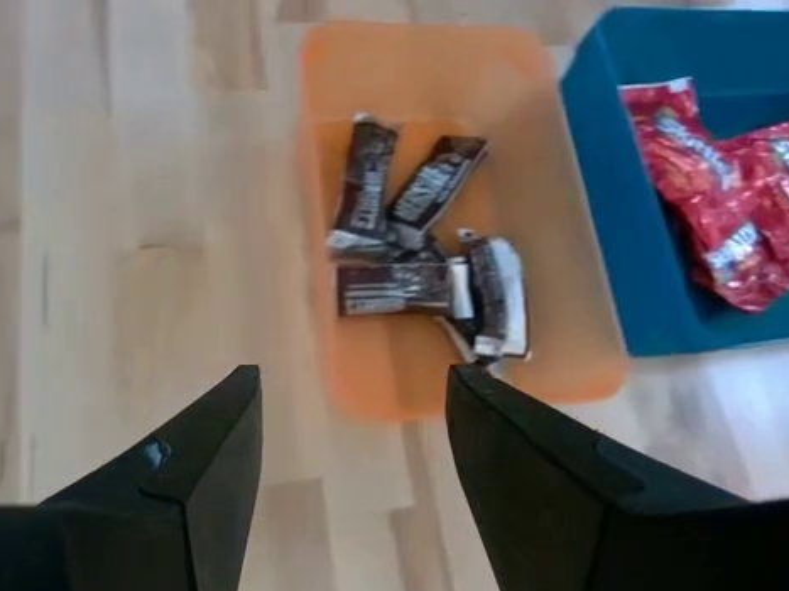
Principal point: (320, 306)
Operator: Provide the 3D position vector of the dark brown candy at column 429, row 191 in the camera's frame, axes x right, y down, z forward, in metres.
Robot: [0.060, -0.059, 0.296]
